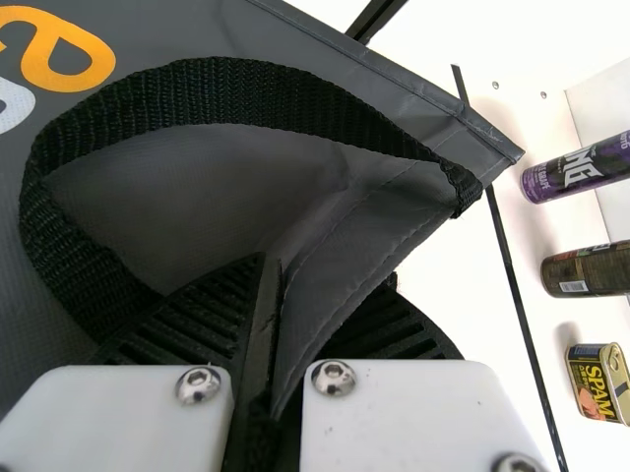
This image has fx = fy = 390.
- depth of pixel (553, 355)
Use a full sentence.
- In camera coordinates, pixel (553, 355) has a depth of 51.1 centimetres.
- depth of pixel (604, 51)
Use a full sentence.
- In camera coordinates, pixel (604, 51) has a depth of 60.1 centimetres.
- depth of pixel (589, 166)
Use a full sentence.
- In camera coordinates, pixel (589, 166) has a depth of 49.1 centimetres.
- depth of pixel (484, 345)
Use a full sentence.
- In camera coordinates, pixel (484, 345) has a depth of 45.2 centimetres.
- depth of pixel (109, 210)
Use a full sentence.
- In camera coordinates, pixel (109, 210) has a depth of 15.7 centimetres.
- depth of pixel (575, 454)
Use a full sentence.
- In camera coordinates, pixel (575, 454) has a depth of 48.5 centimetres.
